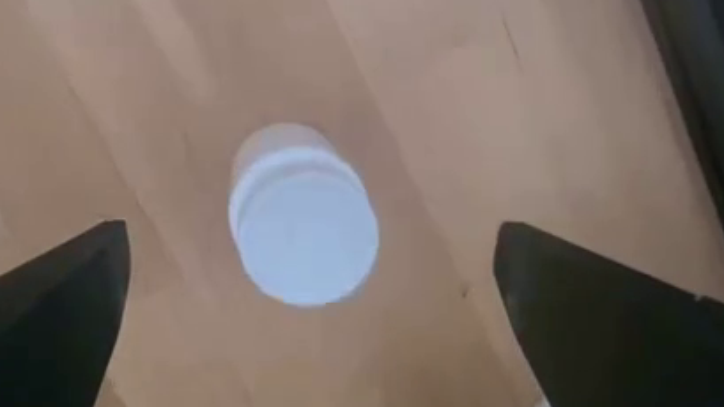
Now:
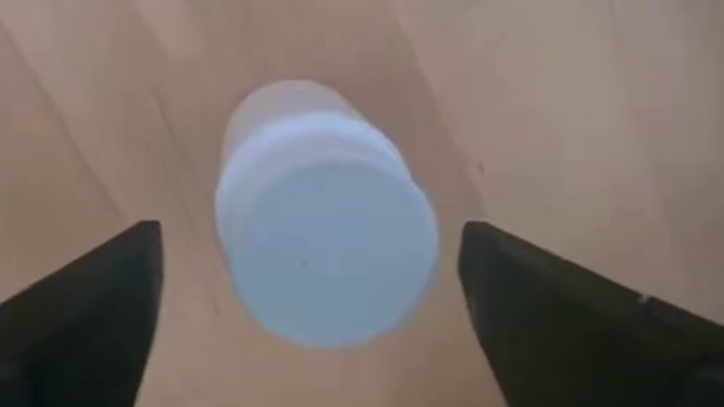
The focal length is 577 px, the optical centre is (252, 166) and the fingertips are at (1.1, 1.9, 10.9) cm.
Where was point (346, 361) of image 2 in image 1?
[325, 337]
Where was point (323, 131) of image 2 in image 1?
[303, 159]
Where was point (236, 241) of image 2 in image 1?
[244, 238]
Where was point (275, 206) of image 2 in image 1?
[271, 208]
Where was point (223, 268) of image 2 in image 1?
[236, 258]
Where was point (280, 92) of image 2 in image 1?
[277, 132]
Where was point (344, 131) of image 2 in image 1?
[317, 160]
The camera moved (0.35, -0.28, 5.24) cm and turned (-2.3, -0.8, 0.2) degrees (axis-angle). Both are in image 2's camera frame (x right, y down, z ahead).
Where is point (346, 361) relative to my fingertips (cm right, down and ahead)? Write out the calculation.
Match in image 1: (325, 337)
Lens distortion: small
Without the rotation = (325, 337) rotated by (2.3, 0.8, -0.2) degrees = (333, 312)
Shift in y = 312 - 361 = -49 px
Pixels from centre = 312 - 166 = 146 px
Depth = (focal length · move down - pixels from centre · move ahead) / shift = (577 · (-0.28) - 146 · 5.24) / (-49) = (-161.56 - 765.04) / (-49) = -926.6 / (-49) = 18.9 cm
Right of the camera = (x - centre x) · depth / focal length = (346 - 252) · 18.9 / 577 = 3.1 cm
Down from the camera = (y - centre y) · depth / focal length = (361 - 166) · 18.9 / 577 = 6.4 cm
From the fingertips = (right, down, depth) - fingertips = (3.1, 6.4, 18.9) - (1.1, 1.9, 10.9) = (2.0, 4.5, 8.0) cm
Between the fingers? no
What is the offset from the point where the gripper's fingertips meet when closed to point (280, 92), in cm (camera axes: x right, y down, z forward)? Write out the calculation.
Match in image 1: (277, 132)
Lens distortion: small, but there's too little parallax to triangulate reliably
Depth by eye ≈ 15.5 cm
Right of the camera = (x - centre x) · depth / focal length = (280 - 252) · 15.5 / 577 = 0.8 cm
Down from the camera = (y - centre y) · depth / focal length = (92 - 166) · 15.5 / 577 = -2.0 cm
From the fingertips = (right, down, depth) - fingertips = (0.8, -2.0, 15.5) - (1.1, 1.9, 10.9) = (-0.3, -3.9, 4.6) cm
Between the fingers? no
